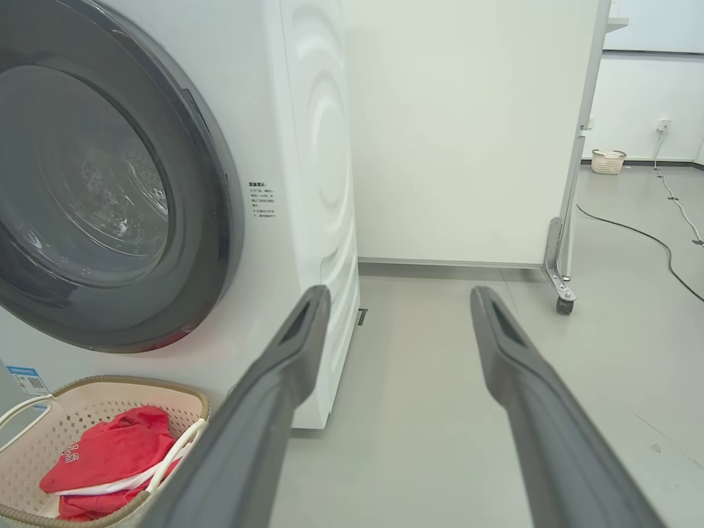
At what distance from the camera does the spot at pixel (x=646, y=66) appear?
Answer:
2878 millimeters
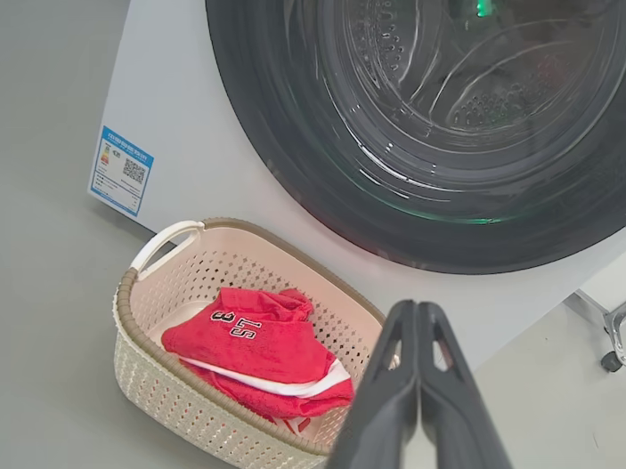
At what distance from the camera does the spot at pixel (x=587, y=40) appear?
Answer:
376 millimeters
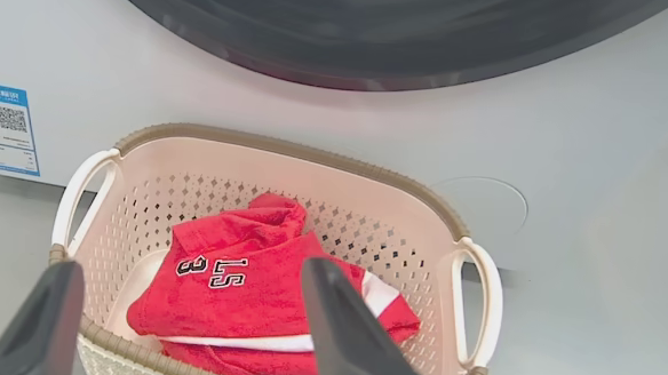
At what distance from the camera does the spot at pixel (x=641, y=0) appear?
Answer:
364 millimeters
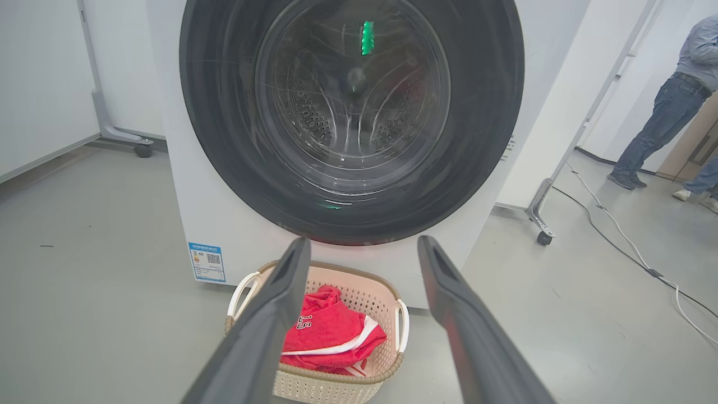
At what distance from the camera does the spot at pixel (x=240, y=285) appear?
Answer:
452 millimeters
